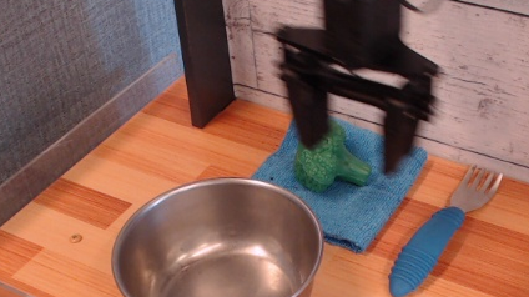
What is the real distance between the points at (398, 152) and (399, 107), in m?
0.030
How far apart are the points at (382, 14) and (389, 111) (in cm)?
5.1
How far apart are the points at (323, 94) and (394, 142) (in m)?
0.065
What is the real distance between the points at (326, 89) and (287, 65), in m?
0.026
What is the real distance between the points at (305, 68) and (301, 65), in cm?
0.3
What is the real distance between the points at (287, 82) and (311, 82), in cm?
1.4
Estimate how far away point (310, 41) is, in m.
0.430
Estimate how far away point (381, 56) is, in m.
0.414
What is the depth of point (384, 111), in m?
0.416
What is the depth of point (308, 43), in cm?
42.9
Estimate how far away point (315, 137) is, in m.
0.470
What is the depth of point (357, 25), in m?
0.397
